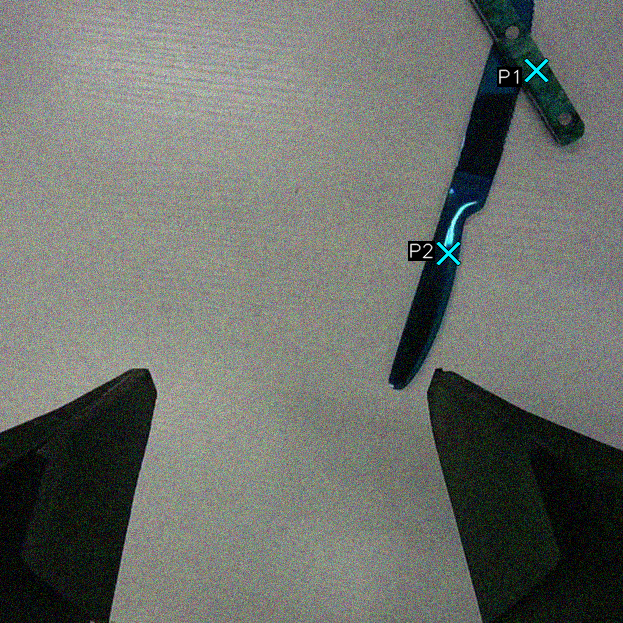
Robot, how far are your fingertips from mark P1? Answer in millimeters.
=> 191 mm from the fingertips.
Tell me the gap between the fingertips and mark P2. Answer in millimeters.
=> I'd put it at 144 mm.
